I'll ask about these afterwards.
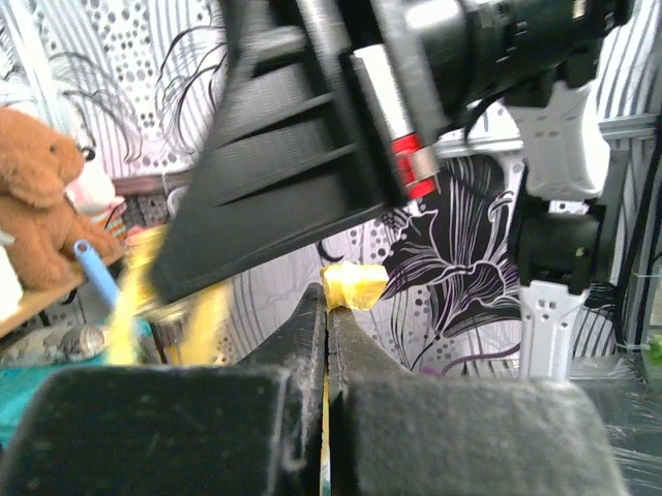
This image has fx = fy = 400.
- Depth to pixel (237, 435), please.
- about 3.1cm
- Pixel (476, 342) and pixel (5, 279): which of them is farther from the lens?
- pixel (476, 342)
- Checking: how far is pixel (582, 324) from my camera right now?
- about 77.3cm
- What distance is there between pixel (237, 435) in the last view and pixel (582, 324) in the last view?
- about 90.1cm
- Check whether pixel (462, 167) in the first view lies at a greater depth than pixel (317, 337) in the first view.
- yes
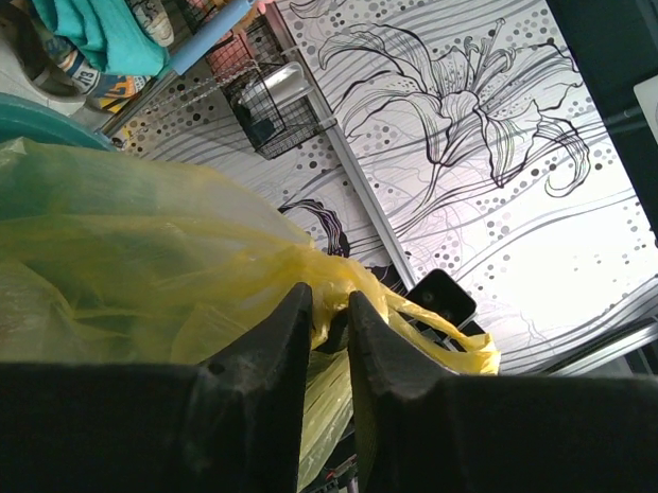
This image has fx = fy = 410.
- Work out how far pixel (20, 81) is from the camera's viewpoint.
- about 50.3cm
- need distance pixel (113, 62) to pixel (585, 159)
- about 84.9cm
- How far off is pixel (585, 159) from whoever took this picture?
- about 83.0cm
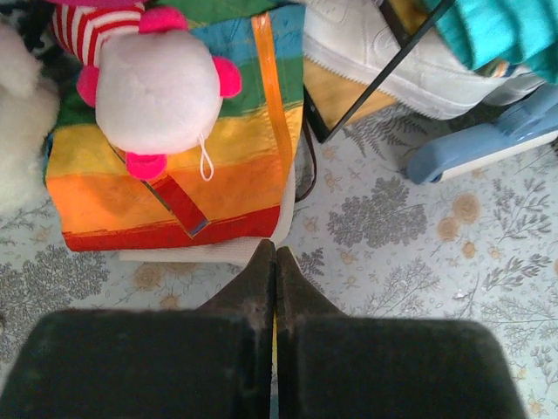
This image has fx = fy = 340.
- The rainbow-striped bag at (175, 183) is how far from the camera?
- about 34.2cm
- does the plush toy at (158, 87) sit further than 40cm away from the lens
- no
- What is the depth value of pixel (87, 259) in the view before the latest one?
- about 19.2cm
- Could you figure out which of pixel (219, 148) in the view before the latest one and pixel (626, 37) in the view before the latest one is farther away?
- pixel (626, 37) in the view before the latest one
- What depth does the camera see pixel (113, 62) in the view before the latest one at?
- about 44.2cm
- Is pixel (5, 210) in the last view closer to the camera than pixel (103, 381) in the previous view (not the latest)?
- no
